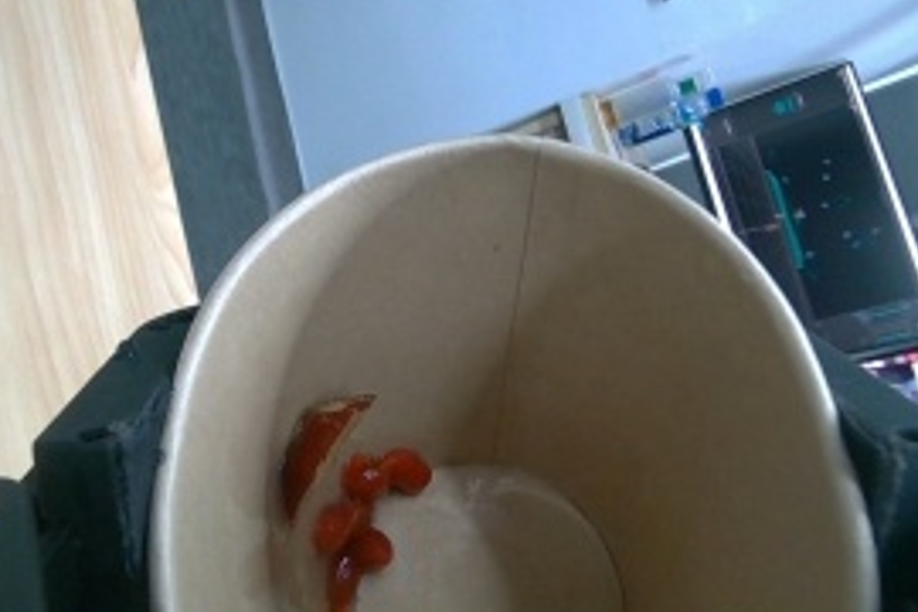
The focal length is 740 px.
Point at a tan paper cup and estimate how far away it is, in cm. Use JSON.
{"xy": [494, 283], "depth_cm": 10.5}
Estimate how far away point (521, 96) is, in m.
1.456
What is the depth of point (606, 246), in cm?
9.4
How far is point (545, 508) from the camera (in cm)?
12.5
